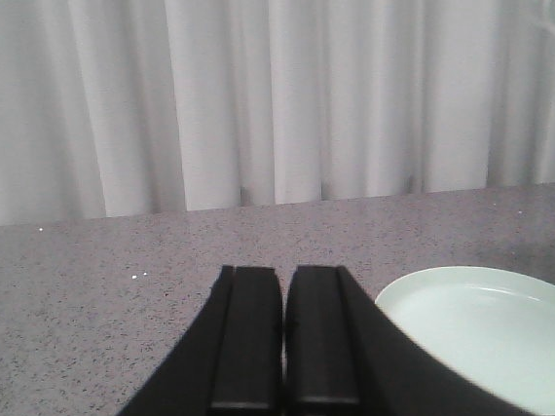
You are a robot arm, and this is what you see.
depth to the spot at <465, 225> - 598mm
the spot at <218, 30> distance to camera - 636mm
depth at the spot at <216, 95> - 660mm
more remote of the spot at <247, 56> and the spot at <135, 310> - the spot at <247, 56>
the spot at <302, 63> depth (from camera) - 646mm
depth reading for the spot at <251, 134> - 715mm
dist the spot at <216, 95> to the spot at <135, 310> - 321mm
